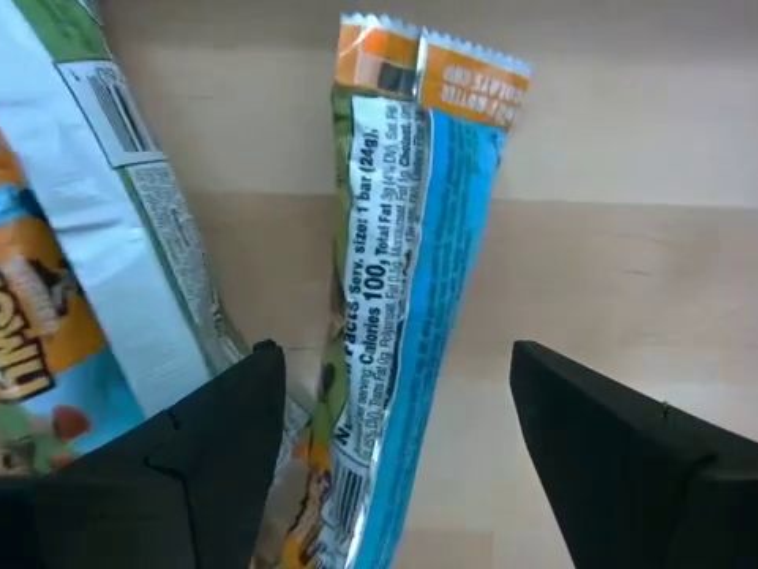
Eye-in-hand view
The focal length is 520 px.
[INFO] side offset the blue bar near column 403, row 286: 0.3 cm to the left.
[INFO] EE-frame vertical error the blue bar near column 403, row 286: 2.1 cm up.
